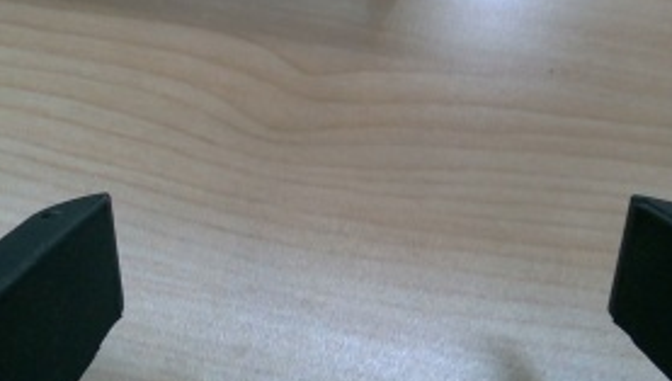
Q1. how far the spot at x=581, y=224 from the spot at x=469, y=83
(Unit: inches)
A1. 2 inches.

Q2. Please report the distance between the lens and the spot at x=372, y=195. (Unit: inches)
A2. 5 inches.

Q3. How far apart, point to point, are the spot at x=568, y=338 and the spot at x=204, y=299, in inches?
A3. 3 inches.

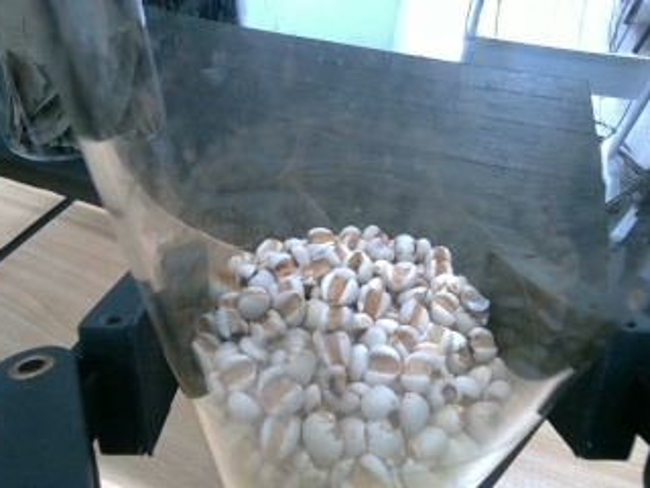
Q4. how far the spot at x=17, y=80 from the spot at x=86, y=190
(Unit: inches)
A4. 2 inches.

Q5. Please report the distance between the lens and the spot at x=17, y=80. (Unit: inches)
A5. 7 inches.

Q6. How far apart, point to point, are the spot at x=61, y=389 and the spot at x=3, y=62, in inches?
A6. 7 inches.

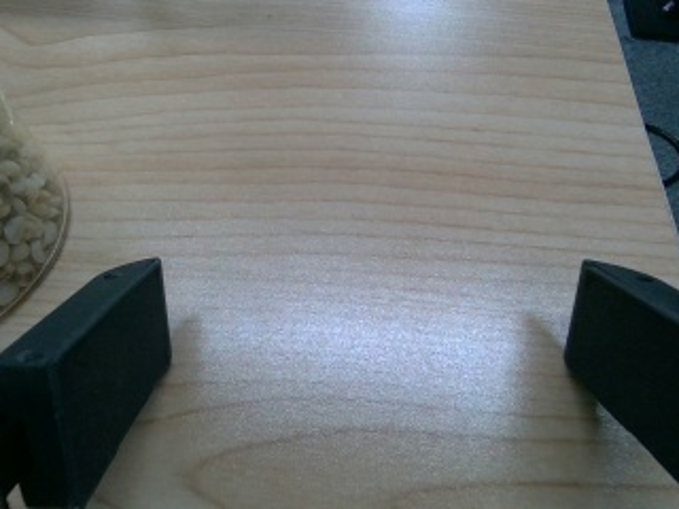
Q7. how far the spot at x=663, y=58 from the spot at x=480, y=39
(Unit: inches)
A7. 48 inches.

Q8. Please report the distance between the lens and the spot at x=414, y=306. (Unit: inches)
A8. 4 inches.

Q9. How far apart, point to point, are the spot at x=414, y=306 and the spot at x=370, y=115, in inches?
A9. 2 inches.

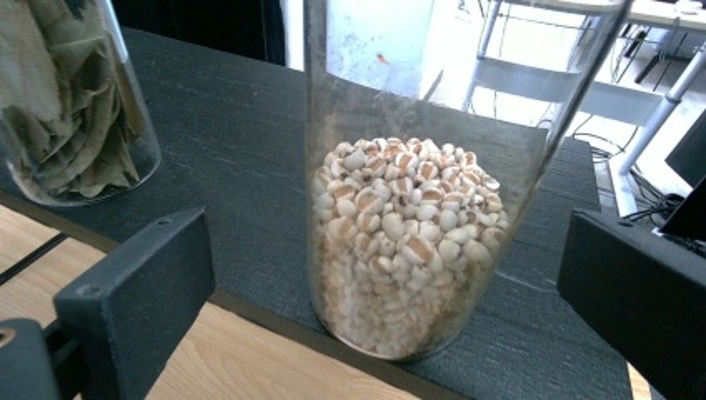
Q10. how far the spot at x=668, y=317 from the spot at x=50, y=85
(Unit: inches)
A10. 8 inches.

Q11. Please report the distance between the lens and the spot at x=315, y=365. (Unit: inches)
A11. 13 inches.

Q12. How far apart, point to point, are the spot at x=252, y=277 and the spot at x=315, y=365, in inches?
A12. 9 inches.

